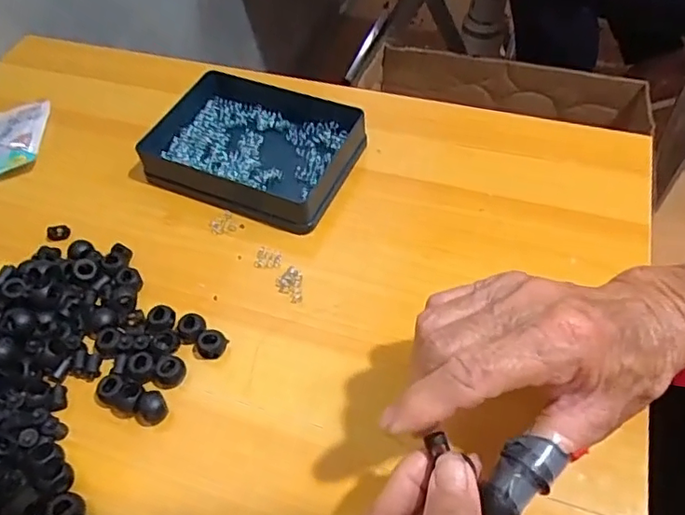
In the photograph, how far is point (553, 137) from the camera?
1.464 ft

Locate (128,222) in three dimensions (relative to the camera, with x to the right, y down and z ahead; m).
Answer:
(-0.160, -0.026, 0.417)

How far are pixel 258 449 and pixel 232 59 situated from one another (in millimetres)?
743

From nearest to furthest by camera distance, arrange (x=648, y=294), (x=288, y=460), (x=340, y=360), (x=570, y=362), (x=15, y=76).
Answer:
(x=570, y=362), (x=648, y=294), (x=288, y=460), (x=340, y=360), (x=15, y=76)

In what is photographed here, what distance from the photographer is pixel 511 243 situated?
389 millimetres

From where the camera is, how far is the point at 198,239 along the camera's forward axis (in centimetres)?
40.4

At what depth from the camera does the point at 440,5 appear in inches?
40.88

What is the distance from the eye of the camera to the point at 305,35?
1.440 metres

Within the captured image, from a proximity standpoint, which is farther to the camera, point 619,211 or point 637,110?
point 637,110

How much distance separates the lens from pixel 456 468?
0.232m

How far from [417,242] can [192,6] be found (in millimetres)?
606

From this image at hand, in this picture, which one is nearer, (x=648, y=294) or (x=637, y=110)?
(x=648, y=294)

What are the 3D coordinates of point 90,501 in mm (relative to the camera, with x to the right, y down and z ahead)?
(-135, 131, 300)

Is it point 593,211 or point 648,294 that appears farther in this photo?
point 593,211

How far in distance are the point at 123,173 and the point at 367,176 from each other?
19.5cm

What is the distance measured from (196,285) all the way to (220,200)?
0.233 ft

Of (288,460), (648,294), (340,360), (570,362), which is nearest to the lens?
(570,362)

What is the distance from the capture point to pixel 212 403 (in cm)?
33.1

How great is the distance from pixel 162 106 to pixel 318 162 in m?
0.165

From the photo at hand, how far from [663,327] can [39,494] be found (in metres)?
0.319

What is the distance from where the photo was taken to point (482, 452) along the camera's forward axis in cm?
25.6

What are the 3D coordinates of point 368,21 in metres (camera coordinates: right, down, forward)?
(0.071, -0.641, 1.530)

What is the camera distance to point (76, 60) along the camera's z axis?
54.8cm
